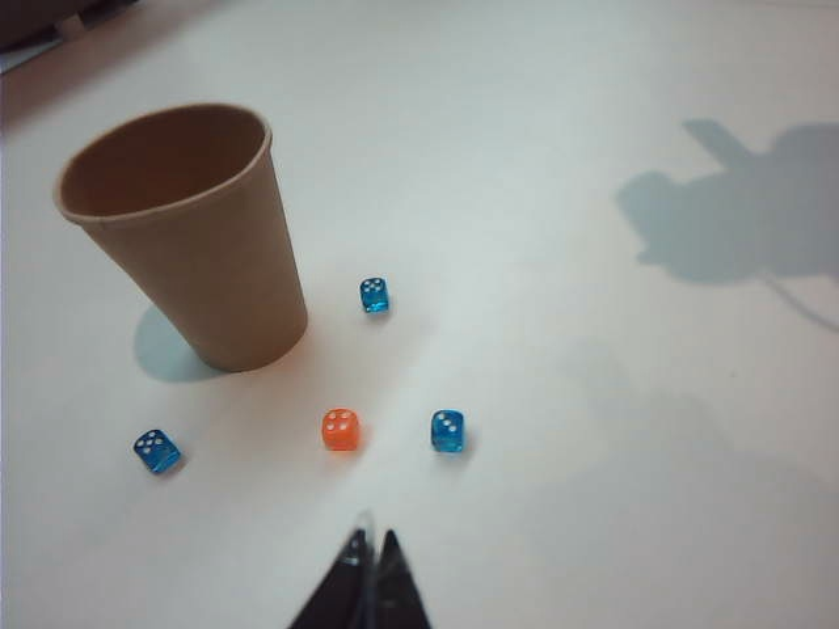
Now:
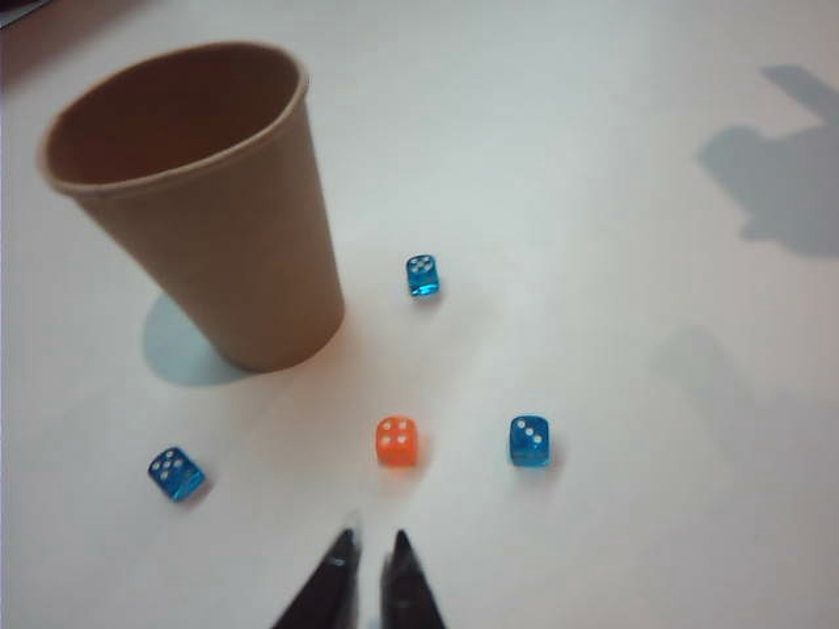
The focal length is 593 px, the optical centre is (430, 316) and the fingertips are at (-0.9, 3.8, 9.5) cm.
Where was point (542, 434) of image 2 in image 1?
[457, 424]
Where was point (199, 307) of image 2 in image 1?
[181, 315]
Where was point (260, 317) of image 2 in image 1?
[232, 325]
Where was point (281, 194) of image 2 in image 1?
[248, 227]
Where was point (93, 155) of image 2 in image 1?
[97, 191]
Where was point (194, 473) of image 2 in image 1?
[172, 451]
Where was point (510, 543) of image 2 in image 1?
[425, 510]
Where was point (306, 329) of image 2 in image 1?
[271, 337]
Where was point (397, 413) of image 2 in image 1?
[342, 406]
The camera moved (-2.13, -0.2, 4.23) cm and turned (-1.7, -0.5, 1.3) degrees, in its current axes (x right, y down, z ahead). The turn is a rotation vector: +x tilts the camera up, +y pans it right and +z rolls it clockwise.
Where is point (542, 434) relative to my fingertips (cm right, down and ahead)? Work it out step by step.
Same point in image 1: (457, 424)
Lens distortion: small
With the camera's turn undone = (457, 424) rotated by (1.7, 0.5, -1.3) degrees = (464, 405)
Shift in x = 464 - 542 = -78 px
Pixels from centre = 464 - 430 = 34 px
Depth = (focal length · move right - pixels from centre · move ahead) / shift = (593 · (-2.13) - 34 · 4.23) / (-78) = (-1263.09 - 143.82) / (-78) = -1406.91 / (-78) = 18.0 cm
Right of the camera = (x - centre x) · depth / focal length = (542 - 430) · 18.0 / 593 = 3.4 cm
Down from the camera = (y - centre y) · depth / focal length = (434 - 316) · 18.0 / 593 = 3.6 cm
Offset = (right, down, depth) - fingertips = (3.4, 3.6, 18.0) - (-0.9, 3.8, 9.5) = (4.3, -0.2, 8.5) cm
Would the fingertips close on that exact spot? no
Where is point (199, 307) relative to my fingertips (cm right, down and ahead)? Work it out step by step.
Same point in image 1: (181, 315)
Lens distortion: small
With the camera's turn undone = (181, 315) rotated by (1.7, 0.5, -1.3) degrees = (187, 303)
Shift in x = 187 - 199 = -12 px
Pixels from centre = 187 - 430 = -243 px
Depth = (focal length · move right - pixels from centre · move ahead) / shift = (593 · (-2.13) - (-243) · 4.23) / (-12) = (-1263.09 - (-1027.89)) / (-12) = -235.2 / (-12) = 19.6 cm
Right of the camera = (x - centre x) · depth / focal length = (199 - 430) · 19.6 / 593 = -7.6 cm
Down from the camera = (y - centre y) · depth / focal length = (307 - 316) · 19.6 / 593 = -0.3 cm
Offset = (right, down, depth) - fingertips = (-7.6, -0.3, 19.6) - (-0.9, 3.8, 9.5) = (-6.7, -4.1, 10.1) cm
Would the fingertips close on that exact spot? no
